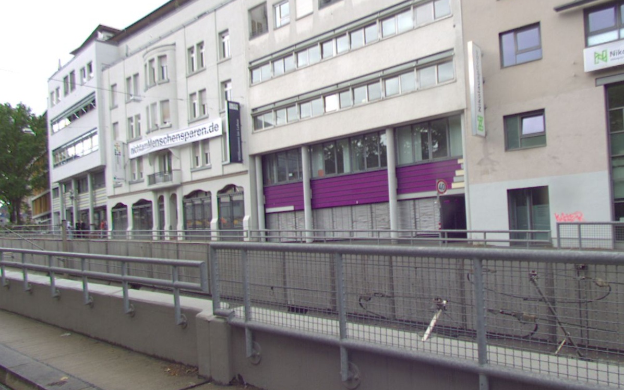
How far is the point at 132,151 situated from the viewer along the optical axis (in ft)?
149

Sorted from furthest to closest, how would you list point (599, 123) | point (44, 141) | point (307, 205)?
point (44, 141) > point (307, 205) > point (599, 123)

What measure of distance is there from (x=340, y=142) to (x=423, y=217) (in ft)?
24.7

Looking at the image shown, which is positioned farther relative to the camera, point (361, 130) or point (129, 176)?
point (129, 176)

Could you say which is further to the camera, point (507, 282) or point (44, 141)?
point (44, 141)

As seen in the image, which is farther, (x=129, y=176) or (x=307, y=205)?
(x=129, y=176)

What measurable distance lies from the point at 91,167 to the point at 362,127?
3281cm

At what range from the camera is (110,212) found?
48844 millimetres

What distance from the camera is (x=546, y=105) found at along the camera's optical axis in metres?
21.7

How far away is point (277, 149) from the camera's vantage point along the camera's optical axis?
3310 cm

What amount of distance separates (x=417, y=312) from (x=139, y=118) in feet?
127

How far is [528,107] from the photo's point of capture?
72.7 ft

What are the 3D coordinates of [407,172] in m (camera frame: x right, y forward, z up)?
(5.04, 27.25, 1.17)

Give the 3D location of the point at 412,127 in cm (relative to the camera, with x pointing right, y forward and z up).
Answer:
(534, 2739, 343)

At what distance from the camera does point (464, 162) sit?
79.9 feet

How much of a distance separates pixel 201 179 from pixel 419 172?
18307 mm

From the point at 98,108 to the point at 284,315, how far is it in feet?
133

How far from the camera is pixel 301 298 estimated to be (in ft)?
49.7

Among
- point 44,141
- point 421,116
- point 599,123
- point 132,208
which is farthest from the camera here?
point 44,141

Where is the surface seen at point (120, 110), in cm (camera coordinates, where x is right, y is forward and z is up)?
(-1675, 4740, 719)

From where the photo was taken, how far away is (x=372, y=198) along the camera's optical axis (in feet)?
94.2

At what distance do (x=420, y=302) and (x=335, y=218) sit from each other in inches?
737

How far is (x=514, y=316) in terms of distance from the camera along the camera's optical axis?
1060 centimetres
